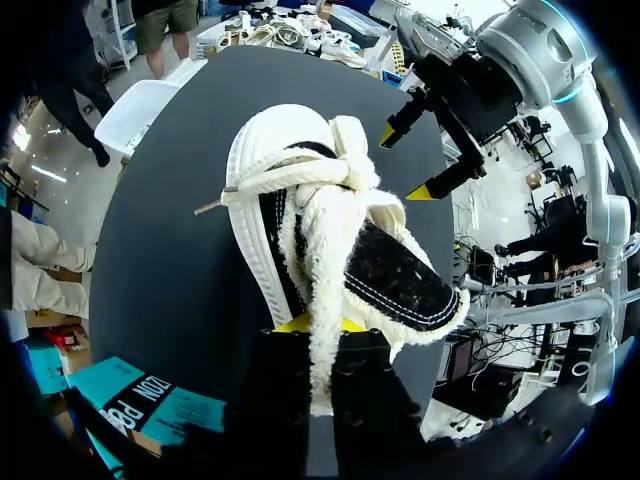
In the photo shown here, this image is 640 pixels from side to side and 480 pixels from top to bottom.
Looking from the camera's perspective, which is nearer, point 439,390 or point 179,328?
point 179,328

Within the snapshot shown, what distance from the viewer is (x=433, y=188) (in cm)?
20.2

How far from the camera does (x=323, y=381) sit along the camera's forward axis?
0.068 m

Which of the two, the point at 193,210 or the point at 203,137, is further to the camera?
the point at 203,137

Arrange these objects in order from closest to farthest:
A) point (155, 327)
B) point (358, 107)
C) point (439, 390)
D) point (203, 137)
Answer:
point (155, 327)
point (203, 137)
point (358, 107)
point (439, 390)

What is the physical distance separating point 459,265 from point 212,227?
1.199 m

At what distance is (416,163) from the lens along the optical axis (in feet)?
1.393

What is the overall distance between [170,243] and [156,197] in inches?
3.51

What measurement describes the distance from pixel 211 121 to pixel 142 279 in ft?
1.021

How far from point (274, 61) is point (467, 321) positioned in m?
1.502

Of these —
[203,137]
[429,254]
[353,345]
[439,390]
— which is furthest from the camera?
[439,390]

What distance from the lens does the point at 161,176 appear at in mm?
281

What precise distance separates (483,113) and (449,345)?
1.138 metres

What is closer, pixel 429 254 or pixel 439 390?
pixel 429 254

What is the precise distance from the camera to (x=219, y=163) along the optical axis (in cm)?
31.3

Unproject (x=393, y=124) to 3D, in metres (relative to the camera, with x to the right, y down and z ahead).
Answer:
(0.094, -0.148, 0.241)

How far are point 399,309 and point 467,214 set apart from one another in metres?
1.922

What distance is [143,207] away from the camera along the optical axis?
0.262 meters

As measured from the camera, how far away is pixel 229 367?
25.0cm

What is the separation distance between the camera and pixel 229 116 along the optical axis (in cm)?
33.7

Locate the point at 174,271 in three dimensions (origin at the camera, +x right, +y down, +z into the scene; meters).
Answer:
(-0.223, 0.053, 0.260)

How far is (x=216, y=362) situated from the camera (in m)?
0.247

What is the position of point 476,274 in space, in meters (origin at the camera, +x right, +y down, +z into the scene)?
(0.870, 0.216, 0.949)
